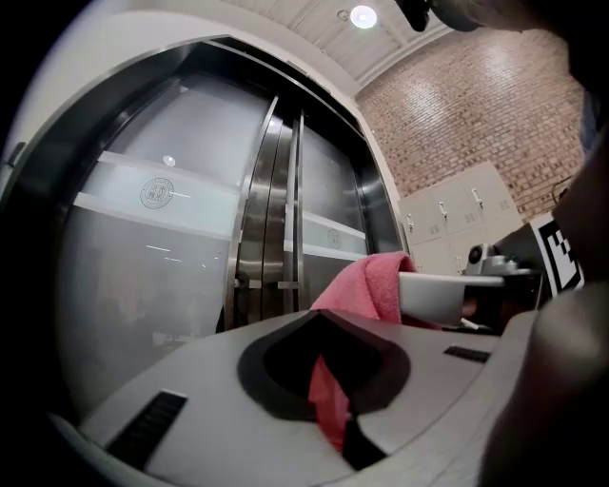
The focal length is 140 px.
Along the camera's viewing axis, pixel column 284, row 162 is 76.1 centimetres out.
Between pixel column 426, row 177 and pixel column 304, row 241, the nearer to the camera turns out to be pixel column 304, row 241.
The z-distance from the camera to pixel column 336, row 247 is 84.7 centimetres.
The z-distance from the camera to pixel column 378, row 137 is 188.1 centimetres.
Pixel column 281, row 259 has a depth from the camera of 58.8 centimetres.
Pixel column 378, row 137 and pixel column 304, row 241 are 232.5 centimetres apart.
